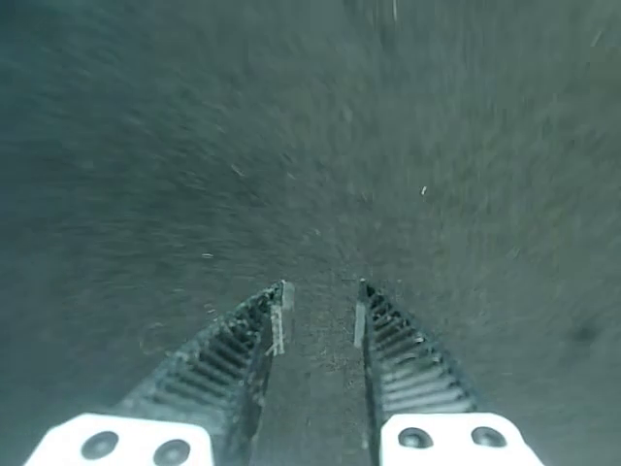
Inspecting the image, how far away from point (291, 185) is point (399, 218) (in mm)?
44

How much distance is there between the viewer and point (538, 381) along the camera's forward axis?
0.624 feet

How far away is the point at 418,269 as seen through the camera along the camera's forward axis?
17.6 centimetres

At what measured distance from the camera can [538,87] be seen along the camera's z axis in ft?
0.55

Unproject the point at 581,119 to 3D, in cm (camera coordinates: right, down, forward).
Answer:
(10.6, -4.1, 17.1)

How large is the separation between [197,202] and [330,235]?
0.169ft

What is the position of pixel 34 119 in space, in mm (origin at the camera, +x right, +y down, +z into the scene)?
(-94, -37, 154)

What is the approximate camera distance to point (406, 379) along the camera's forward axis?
0.299ft

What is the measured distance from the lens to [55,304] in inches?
6.55

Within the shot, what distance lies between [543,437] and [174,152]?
0.20m

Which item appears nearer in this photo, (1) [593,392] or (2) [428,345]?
(2) [428,345]

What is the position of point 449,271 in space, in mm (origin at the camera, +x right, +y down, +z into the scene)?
(58, 18, 177)

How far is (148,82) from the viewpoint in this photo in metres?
0.15

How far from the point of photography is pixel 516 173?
17.2 centimetres

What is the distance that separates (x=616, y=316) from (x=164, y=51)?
0.686 feet

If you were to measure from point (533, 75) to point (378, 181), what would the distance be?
0.07 meters

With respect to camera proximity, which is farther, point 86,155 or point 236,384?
point 86,155

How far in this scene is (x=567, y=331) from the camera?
7.37 inches

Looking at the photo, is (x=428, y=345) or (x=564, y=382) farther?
(x=564, y=382)

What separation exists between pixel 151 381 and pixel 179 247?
8.2 cm

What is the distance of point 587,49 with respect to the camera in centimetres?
16.6
